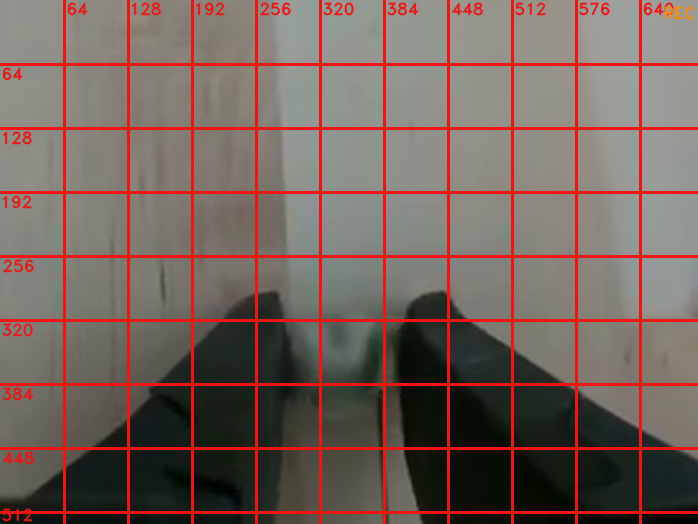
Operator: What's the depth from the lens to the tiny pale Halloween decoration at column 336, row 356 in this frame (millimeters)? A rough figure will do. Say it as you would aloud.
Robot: One hundred one millimetres
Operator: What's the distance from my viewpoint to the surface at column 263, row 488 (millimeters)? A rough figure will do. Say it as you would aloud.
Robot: Seventy-six millimetres
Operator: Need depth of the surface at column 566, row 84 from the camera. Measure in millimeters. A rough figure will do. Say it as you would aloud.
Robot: One hundred nine millimetres
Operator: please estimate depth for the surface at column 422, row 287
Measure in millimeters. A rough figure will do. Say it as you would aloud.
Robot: One hundred four millimetres
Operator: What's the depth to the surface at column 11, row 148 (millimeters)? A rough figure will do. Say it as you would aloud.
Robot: One hundred two millimetres
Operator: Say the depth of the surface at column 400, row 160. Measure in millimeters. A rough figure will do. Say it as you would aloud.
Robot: One hundred six millimetres
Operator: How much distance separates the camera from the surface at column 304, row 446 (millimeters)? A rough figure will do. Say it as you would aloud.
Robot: One hundred millimetres
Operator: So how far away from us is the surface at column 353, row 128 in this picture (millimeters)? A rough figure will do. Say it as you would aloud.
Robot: One hundred six millimetres
